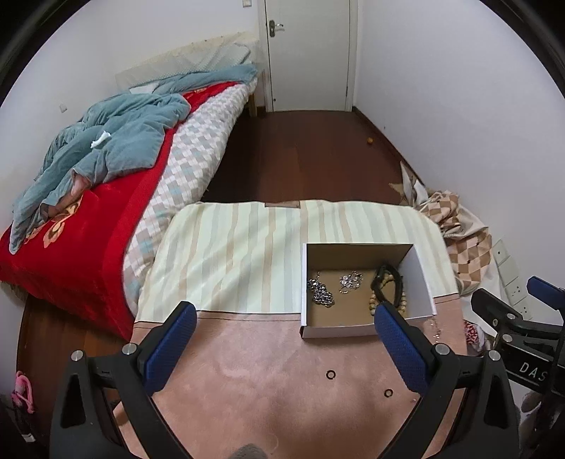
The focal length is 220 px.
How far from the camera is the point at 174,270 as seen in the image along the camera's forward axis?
1.161ft

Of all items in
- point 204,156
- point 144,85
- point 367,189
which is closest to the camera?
point 204,156

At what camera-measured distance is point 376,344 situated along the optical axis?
272 millimetres

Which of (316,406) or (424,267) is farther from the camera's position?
(424,267)

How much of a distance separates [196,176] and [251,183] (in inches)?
27.61

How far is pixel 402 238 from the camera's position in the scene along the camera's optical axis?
0.386 m

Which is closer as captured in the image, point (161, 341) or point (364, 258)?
point (161, 341)

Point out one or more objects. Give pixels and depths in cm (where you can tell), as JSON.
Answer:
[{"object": "white door", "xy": [307, 53]}, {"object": "rumpled blue blanket", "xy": [117, 141], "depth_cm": 49.4}, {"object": "bed", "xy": [148, 184], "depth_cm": 46.4}]

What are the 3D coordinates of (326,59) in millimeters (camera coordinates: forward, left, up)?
(1538, -414, 1758)

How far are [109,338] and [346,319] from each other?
984 mm

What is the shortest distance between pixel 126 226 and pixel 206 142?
1.411 ft

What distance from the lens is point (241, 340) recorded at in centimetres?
28.6

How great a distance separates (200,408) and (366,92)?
7.522 feet

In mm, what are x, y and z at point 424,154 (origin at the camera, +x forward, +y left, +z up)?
(1013, -829, 505)

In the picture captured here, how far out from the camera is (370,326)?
0.756ft

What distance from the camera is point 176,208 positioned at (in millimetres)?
467

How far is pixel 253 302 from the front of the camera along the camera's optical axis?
0.323m

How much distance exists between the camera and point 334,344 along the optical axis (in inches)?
10.96
